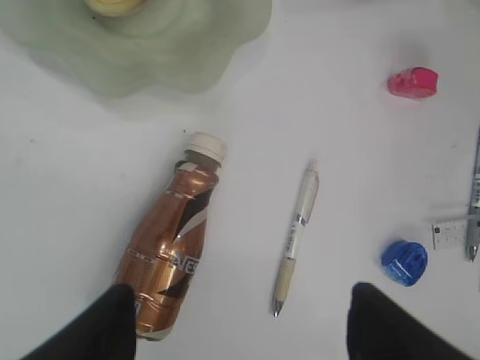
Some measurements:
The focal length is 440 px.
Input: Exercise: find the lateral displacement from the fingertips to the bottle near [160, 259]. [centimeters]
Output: 5.8 to the left
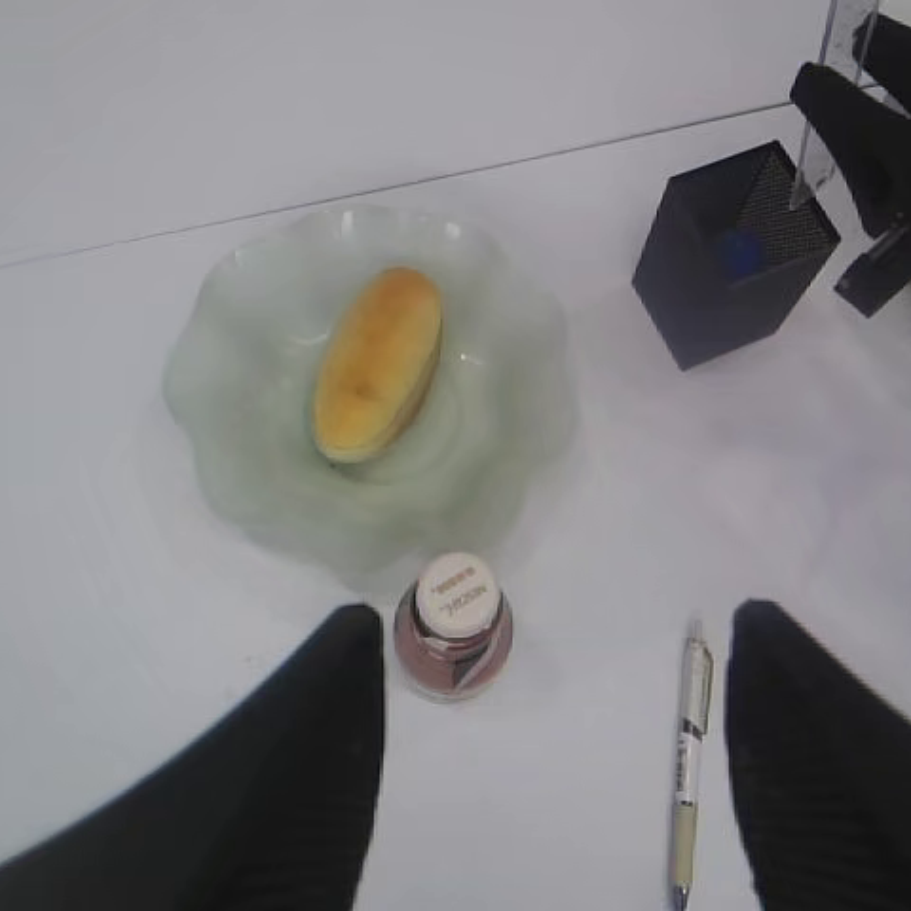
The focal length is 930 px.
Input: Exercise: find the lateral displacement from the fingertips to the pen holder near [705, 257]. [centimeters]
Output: 8.2 to the right
